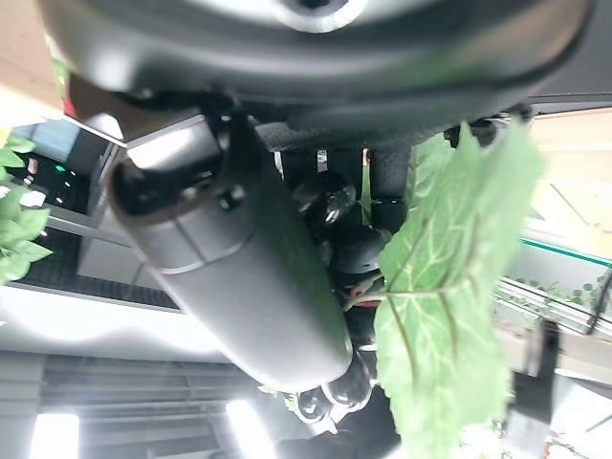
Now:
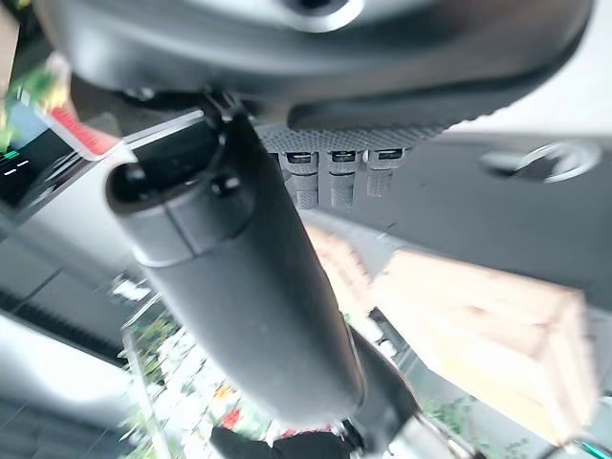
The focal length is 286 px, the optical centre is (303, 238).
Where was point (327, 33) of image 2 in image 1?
on the gripper
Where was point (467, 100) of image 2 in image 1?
on the gripper
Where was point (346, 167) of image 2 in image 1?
moved
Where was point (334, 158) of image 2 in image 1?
moved
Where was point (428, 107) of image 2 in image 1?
on the gripper
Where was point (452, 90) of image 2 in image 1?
on the gripper
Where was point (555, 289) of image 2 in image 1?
out of view
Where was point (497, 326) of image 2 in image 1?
out of view
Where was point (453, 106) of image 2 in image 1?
on the gripper
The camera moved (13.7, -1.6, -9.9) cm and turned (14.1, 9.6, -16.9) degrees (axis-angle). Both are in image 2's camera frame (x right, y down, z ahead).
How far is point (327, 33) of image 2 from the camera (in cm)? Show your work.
Match in image 1: it moves with the camera, so can't triangulate
Depth by eye ~ 4.4 cm
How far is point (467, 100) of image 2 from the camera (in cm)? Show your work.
Match in image 1: it moves with the camera, so can't triangulate
Depth by eye ~ 5.7 cm
